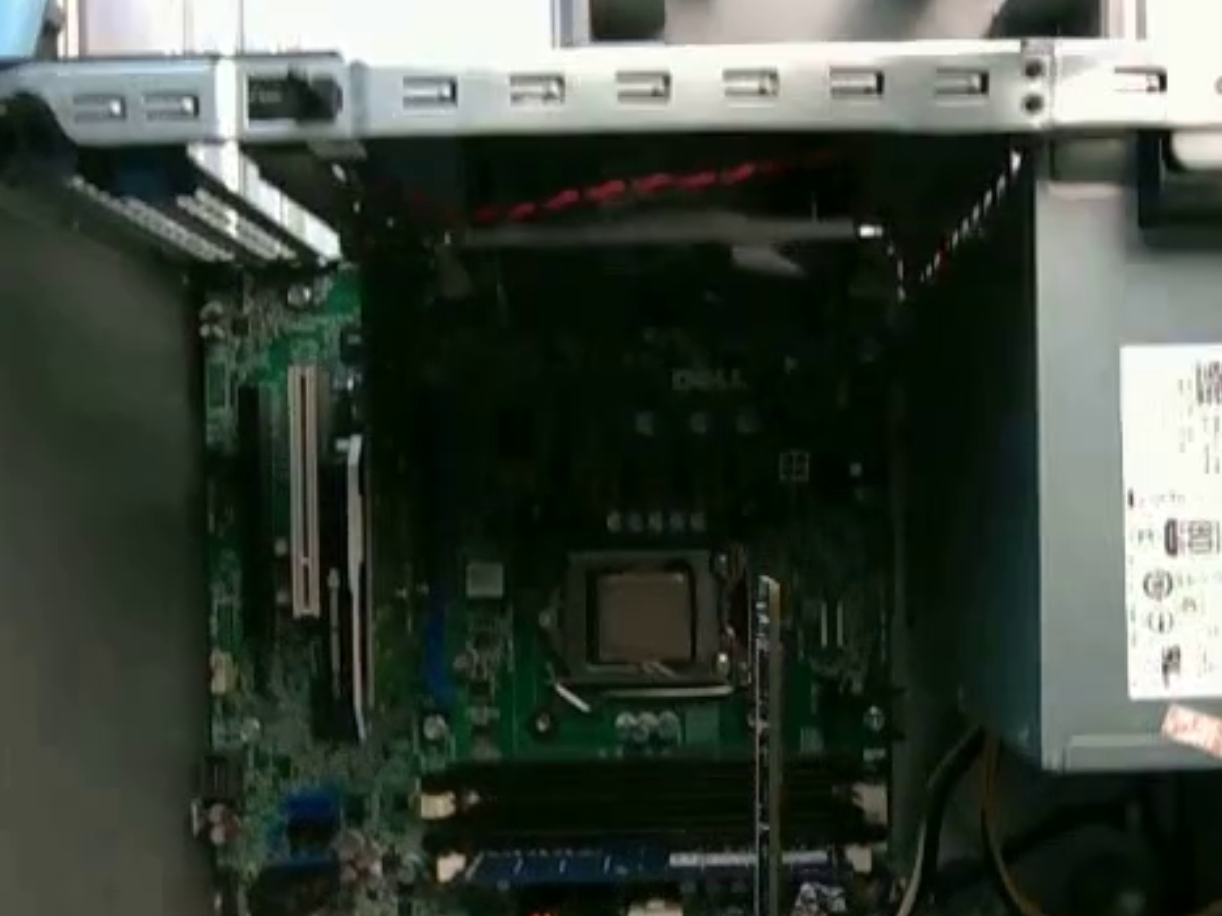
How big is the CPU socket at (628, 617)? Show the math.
Real size ≈ 5.4 cm
Opposite edges: (563, 617), (718, 617)
Apparent size = 718 - 563 = 155 px
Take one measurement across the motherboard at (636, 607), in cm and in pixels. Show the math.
Real size ≈ 24.4 cm
Opposite edges: (210, 607), (893, 607)
Apparent size = 893 - 210 = 683 px
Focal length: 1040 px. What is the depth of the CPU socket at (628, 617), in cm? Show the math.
Distance from the camera = focal length * real size / apparent size = 1040 * 5.4 / 155 = 36.2 cm
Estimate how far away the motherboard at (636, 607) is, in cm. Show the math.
Distance from the camera = focal length * real size / apparent size = 1040 * 24.4 / 683 = 37.2 cm
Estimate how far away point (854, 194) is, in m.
0.234
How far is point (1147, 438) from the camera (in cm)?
23.0
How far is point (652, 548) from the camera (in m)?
0.369
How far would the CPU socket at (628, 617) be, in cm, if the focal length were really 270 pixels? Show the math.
Distance from the camera = focal length * real size / apparent size = 270 * 5.4 / 155 = 9.4 cm
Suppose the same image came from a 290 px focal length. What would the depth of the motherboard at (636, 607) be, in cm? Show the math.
Distance from the camera = focal length * real size / apparent size = 290 * 24.4 / 683 = 10.4 cm
